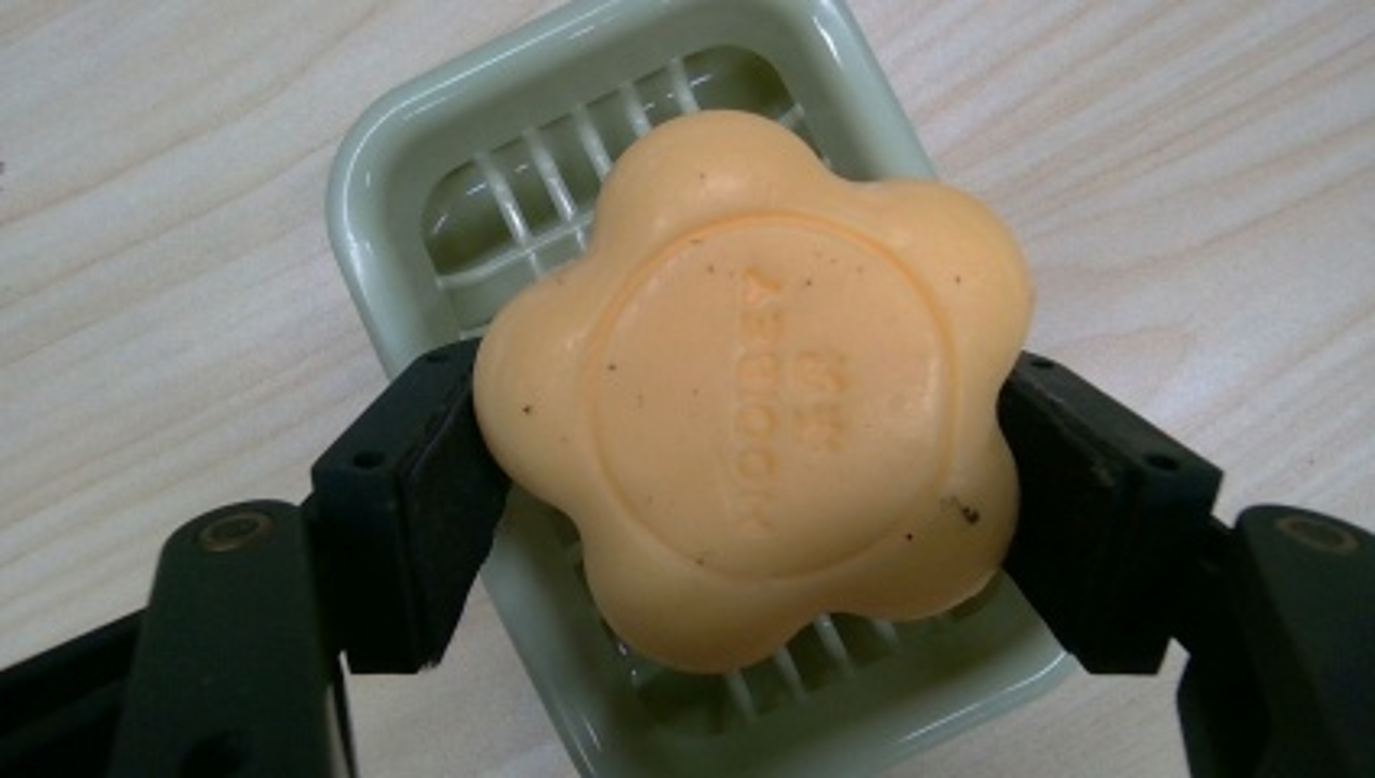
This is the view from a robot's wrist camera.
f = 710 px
**Suppose the planner mirrors the frame horizontally. Which side, right or left, holds the pale green slatted soap dish at (478, 153)?**
Right

**Of the left or right border of the picture, which does the pale green slatted soap dish at (478, 153) sit away from?**
Right

